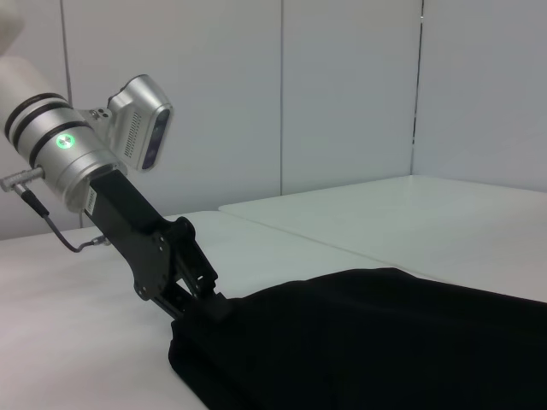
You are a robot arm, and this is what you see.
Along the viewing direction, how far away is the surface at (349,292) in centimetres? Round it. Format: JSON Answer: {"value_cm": 51}
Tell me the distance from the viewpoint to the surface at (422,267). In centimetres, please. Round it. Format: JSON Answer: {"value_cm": 62}
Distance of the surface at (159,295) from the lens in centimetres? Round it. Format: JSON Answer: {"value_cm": 44}
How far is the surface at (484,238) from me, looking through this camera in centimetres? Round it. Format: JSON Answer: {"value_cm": 74}
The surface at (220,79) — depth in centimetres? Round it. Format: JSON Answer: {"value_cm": 96}
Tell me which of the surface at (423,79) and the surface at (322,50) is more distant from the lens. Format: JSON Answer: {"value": "surface at (423,79)"}
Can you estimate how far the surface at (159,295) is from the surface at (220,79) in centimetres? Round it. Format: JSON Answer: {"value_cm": 61}
